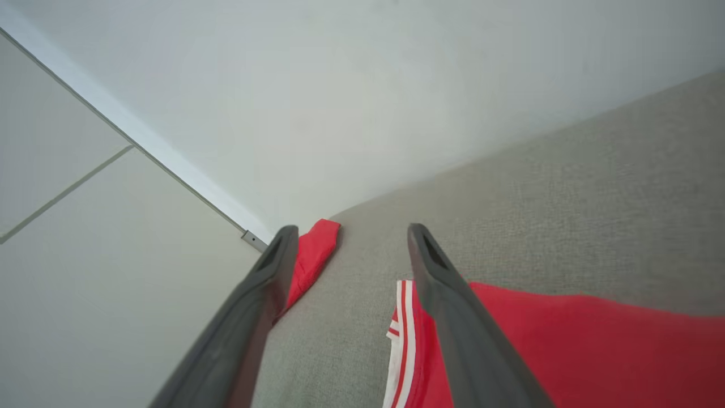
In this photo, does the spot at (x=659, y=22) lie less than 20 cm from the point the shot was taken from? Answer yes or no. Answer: No
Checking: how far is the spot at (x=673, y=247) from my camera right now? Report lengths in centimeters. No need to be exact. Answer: Roughly 16 cm
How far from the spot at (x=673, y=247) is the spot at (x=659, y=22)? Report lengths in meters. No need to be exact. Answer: Roughly 0.37 m
